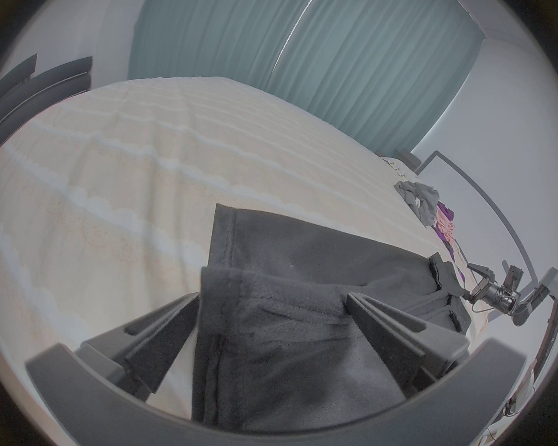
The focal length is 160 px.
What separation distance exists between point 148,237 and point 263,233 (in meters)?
0.08

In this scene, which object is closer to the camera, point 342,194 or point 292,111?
point 342,194

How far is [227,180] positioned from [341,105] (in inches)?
62.77

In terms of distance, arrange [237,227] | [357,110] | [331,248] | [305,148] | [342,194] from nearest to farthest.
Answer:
[237,227] < [331,248] < [342,194] < [305,148] < [357,110]

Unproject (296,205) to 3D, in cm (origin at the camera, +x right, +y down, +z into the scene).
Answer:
(2.0, -2.0, 17.4)

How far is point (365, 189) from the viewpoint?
0.33 m

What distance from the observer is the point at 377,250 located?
173mm

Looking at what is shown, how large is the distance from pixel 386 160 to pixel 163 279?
167.4 centimetres

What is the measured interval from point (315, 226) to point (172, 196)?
0.424 ft

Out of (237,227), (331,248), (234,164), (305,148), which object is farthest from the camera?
(305,148)

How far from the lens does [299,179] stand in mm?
214

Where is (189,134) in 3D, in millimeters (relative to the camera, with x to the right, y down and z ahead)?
(-116, -114, 168)

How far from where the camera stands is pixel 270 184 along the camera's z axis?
176 mm

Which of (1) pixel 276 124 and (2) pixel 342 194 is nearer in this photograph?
(2) pixel 342 194

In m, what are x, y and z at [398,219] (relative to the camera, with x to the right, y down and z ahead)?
(0.295, -0.008, 0.329)

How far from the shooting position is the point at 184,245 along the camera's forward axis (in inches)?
3.57

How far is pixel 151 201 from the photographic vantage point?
9.6cm

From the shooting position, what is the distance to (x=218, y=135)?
198 millimetres

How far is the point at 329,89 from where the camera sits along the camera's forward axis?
42.51 inches

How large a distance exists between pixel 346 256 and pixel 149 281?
0.516 feet

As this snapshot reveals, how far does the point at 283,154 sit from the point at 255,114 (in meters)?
0.21

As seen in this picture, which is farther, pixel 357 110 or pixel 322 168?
pixel 357 110

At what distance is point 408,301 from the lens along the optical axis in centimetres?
15.0
